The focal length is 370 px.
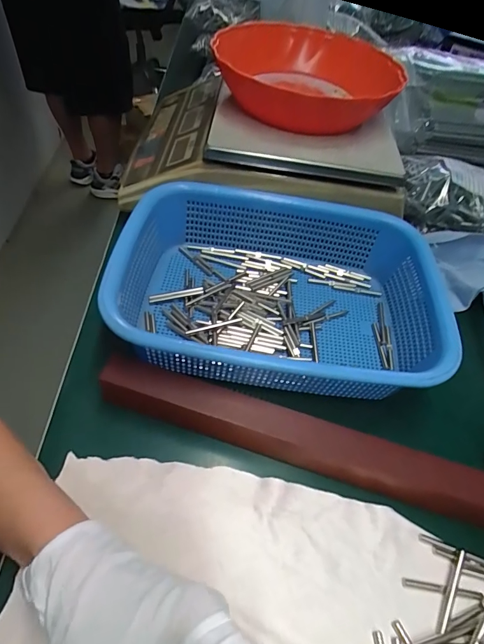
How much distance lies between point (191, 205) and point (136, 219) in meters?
0.067

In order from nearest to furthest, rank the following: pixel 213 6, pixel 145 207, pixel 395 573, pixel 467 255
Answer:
pixel 395 573, pixel 145 207, pixel 467 255, pixel 213 6

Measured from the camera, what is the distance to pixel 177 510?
26.2 cm

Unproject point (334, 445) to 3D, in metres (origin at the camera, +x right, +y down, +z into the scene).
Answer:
(0.067, 0.091, 0.275)

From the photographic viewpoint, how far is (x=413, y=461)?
27.0 cm

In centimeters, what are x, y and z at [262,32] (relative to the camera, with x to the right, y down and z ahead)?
(2.4, -34.8, 44.6)

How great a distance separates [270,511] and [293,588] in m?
0.047

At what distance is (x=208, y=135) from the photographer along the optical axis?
384 mm

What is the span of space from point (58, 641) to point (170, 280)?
0.979 ft

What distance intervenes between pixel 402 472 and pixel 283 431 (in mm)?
92

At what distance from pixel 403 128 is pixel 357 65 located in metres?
0.111

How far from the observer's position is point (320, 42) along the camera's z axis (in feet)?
1.531

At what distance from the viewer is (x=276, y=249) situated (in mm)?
430

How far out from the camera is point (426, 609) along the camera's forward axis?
0.246 m

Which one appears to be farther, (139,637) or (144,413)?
(144,413)

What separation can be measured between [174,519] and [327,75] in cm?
50.7

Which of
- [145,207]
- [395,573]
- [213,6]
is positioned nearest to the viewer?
[395,573]

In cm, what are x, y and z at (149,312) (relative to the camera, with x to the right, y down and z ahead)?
(-9.0, -1.0, 36.2)

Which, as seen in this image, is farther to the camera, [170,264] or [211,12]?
[211,12]

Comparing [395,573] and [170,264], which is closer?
[395,573]

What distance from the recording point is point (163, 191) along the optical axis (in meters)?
0.374

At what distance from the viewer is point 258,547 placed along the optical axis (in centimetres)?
25.7

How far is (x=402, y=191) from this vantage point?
387 mm
